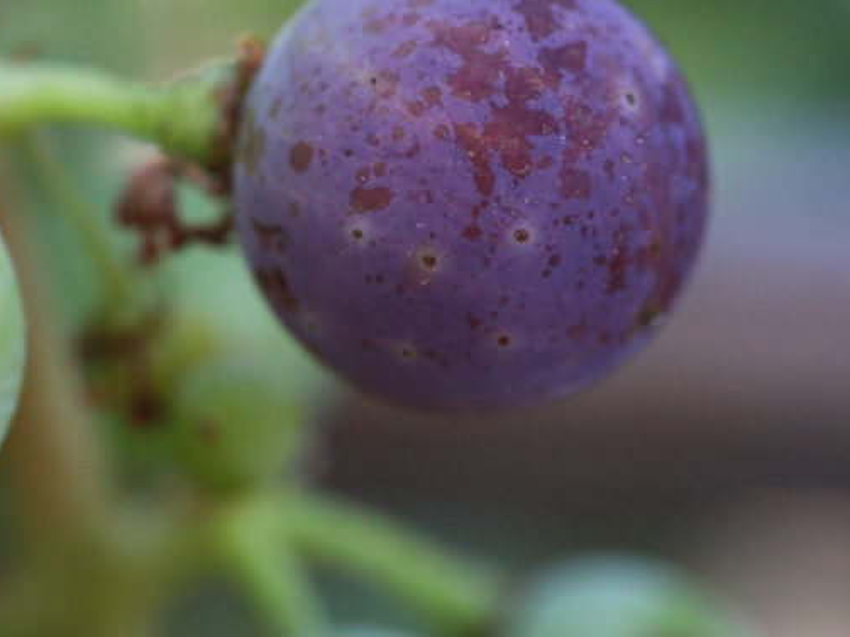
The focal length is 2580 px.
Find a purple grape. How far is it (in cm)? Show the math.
Location: (468, 180)
Edge pixels: (254, 82), (684, 275)
Span in the image = √((684 - 254)² + (275 - 82)²) = 471 px
Physical span ≈ 1.4 cm
Depth = focal length × physical span / span in the image = 2580 × 1.4 / 471 = 7.7 cm
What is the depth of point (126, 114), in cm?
7.8
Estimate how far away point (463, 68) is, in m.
0.073
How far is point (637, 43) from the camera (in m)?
0.076
